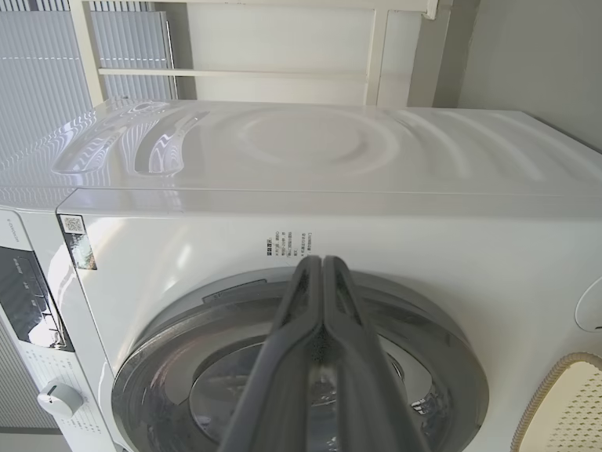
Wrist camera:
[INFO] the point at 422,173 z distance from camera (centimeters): 44.4
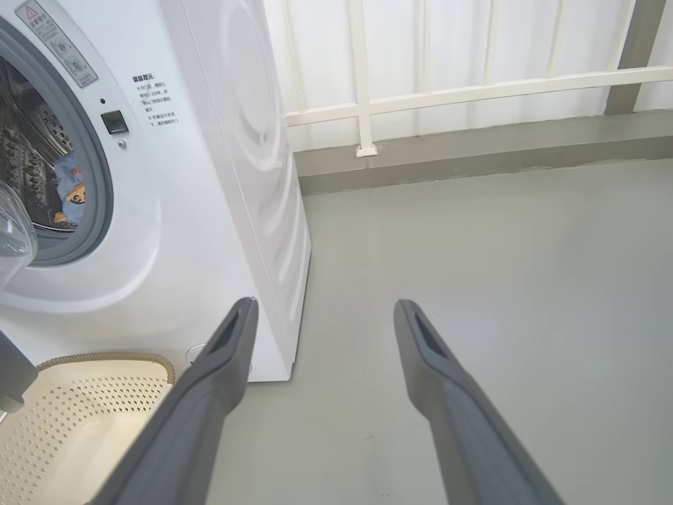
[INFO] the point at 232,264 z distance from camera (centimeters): 40.9
